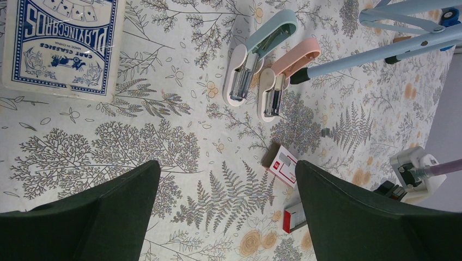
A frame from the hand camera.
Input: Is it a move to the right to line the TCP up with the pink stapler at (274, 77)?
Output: Yep
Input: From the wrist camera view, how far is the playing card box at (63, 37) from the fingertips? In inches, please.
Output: 6 in
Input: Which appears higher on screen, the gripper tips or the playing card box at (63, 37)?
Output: The playing card box at (63, 37)
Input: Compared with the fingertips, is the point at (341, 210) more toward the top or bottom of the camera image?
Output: Bottom
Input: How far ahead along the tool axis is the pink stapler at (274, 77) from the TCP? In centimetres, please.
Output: 14 cm
